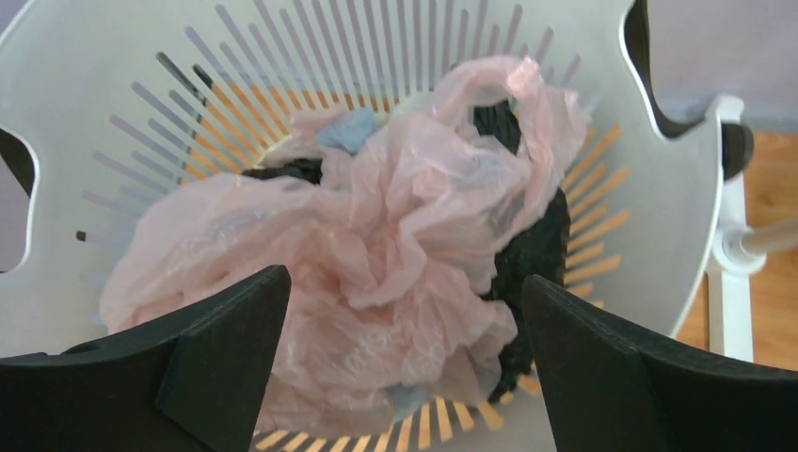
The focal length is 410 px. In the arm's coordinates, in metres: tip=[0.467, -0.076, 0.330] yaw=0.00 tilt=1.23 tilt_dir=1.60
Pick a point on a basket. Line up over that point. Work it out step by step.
Basket: pixel (115, 110)
Spot straight below the gripper: (408, 292)
Error right in the picture ≈ -0.199 m
Error up in the picture ≈ 0.128 m
Picture right, in the arm's axes = (cos(yaw), sin(yaw)) = (cos(0.00), sin(0.00)) = (1.000, 0.000)
Picture up, in the arm's axes = (-sin(yaw), cos(yaw)) = (0.000, 1.000)
Move = error right · picture right + error up · picture up = -0.199 · (1.000, 0.000) + 0.128 · (0.000, 1.000) = (-0.199, 0.128) m
Goal = tip + move = (0.467, -0.076) + (-0.199, 0.128) = (0.268, 0.052) m
Length of the move = √((-0.199)² + 0.128²) = 0.237 m
Lined up before moving (within 0.02 m)? 0.237 ≥ 0.02, so no
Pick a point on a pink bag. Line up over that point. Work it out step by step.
Pink bag: pixel (386, 237)
Spot straight below the gripper: (408, 292)
Error right in the picture ≈ -0.010 m
Error up in the picture ≈ 0.025 m
Picture right, in the arm's axes = (cos(yaw), sin(yaw)) = (cos(0.00), sin(0.00)) = (1.000, 0.000)
Picture up, in the arm's axes = (-sin(yaw), cos(yaw)) = (0.000, 1.000)
Move = error right · picture right + error up · picture up = -0.010 · (1.000, 0.000) + 0.025 · (0.000, 1.000) = (-0.010, 0.025) m
Goal = tip + move = (0.467, -0.076) + (-0.010, 0.025) = (0.457, -0.051) m
Length of the move = √((-0.010)² + 0.025²) = 0.027 m
Lined up before moving (within 0.02 m)? 0.027 ≥ 0.02, so no
